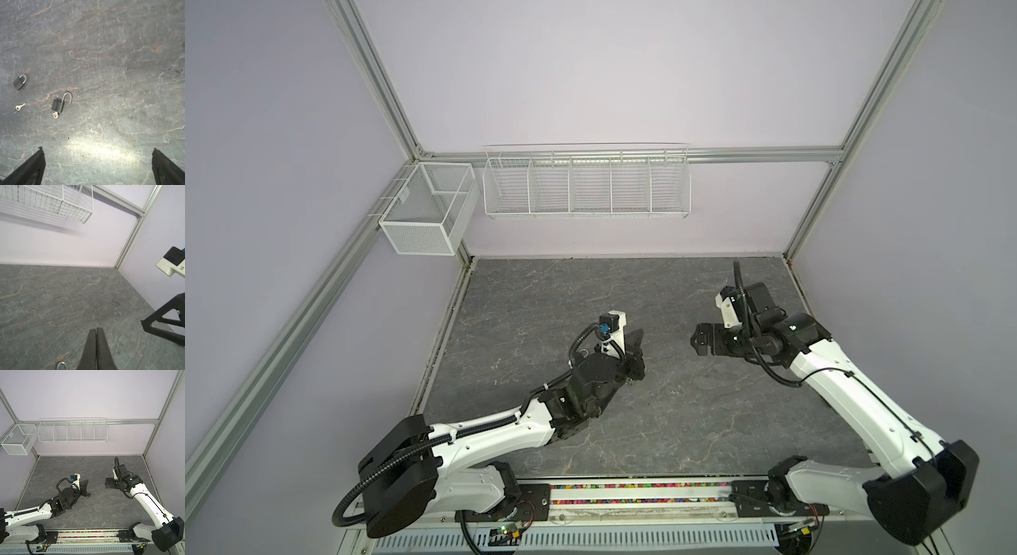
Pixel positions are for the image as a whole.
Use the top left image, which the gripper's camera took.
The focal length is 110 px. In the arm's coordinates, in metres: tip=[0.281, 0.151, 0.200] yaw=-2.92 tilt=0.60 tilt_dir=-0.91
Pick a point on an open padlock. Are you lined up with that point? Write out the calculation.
Open padlock: pixel (58, 104)
Going straight down, the gripper lands at: (117, 120)
Offset right in the image ≈ -0.164 m
Offset up in the image ≈ 0.037 m
Image right, in the arm's axes = (cos(yaw), sin(yaw)) = (cos(-2.92), sin(-2.92)) = (-0.976, -0.220)
Image up, in the arm's axes = (-sin(yaw), cos(yaw)) = (0.220, -0.976)
Move = offset right × image right + offset up × image up = -0.164 × (-0.976, -0.220) + 0.037 × (0.220, -0.976) = (0.168, 0.000) m
Target = tip + move = (0.281, 0.151) + (0.168, 0.000) = (0.449, 0.151) m
Distance to move = √(0.168² + 0.000²) = 0.168 m
Lined up (within 0.02 m)? 0.168 ≥ 0.02, so no
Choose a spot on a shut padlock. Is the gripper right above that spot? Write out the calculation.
Shut padlock: pixel (19, 83)
Going straight down, the gripper lands at: (117, 120)
Offset right in the image ≈ -0.314 m
Offset up in the image ≈ 0.102 m
Image right, in the arm's axes = (cos(yaw), sin(yaw)) = (cos(-2.92), sin(-2.92)) = (-0.976, -0.220)
Image up, in the arm's axes = (-sin(yaw), cos(yaw)) = (0.220, -0.976)
Move = offset right × image right + offset up × image up = -0.314 × (-0.976, -0.220) + 0.102 × (0.220, -0.976) = (0.329, -0.030) m
Target = tip + move = (0.281, 0.151) + (0.329, -0.030) = (0.610, 0.121) m
Distance to move = √(0.329² + (-0.030)²) = 0.330 m
Lined up (within 0.02 m)? 0.330 ≥ 0.02, so no
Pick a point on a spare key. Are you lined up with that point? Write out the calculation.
Spare key: pixel (18, 106)
Going straight down, the gripper lands at: (117, 120)
Offset right in the image ≈ -0.322 m
Offset up in the image ≈ 0.030 m
Image right, in the arm's axes = (cos(yaw), sin(yaw)) = (cos(-2.92), sin(-2.92)) = (-0.976, -0.220)
Image up, in the arm's axes = (-sin(yaw), cos(yaw)) = (0.220, -0.976)
Move = offset right × image right + offset up × image up = -0.322 × (-0.976, -0.220) + 0.030 × (0.220, -0.976) = (0.321, 0.042) m
Target = tip + move = (0.281, 0.151) + (0.321, 0.042) = (0.602, 0.193) m
Distance to move = √(0.321² + 0.042²) = 0.324 m
Lined up (within 0.02 m)? 0.324 ≥ 0.02, so no
